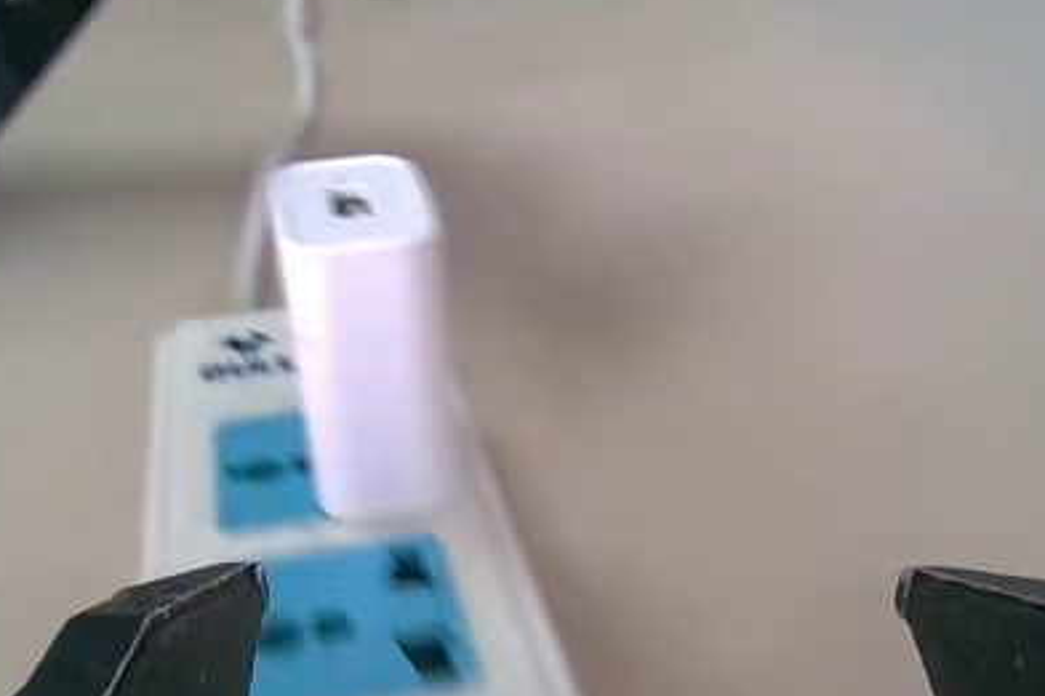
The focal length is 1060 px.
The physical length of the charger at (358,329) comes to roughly 6.3 cm.
